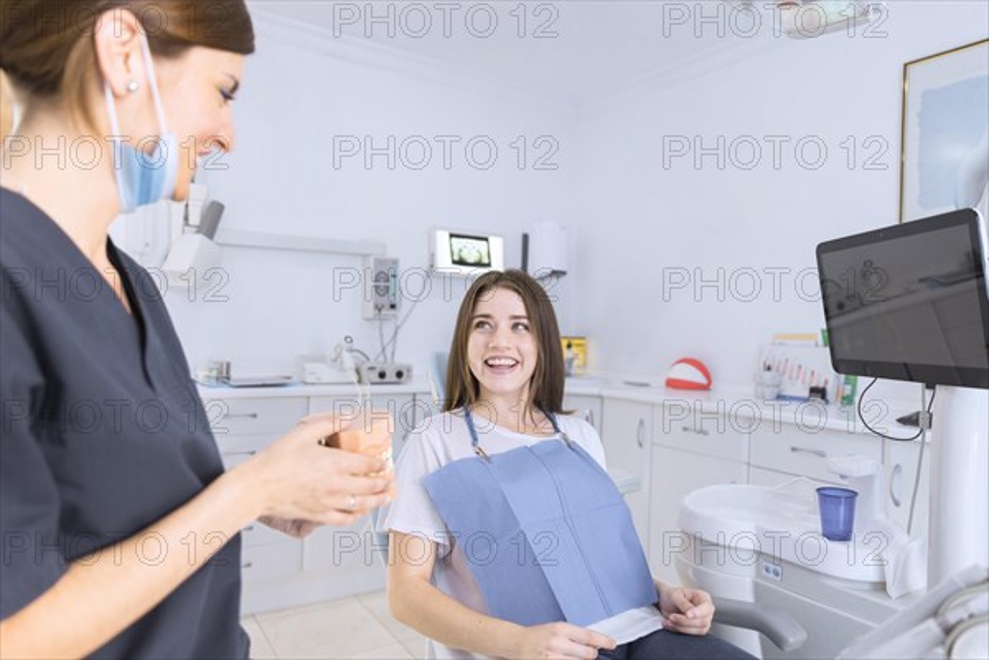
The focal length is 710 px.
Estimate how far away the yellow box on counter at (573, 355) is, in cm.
418.0
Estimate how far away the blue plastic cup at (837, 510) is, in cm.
129.6
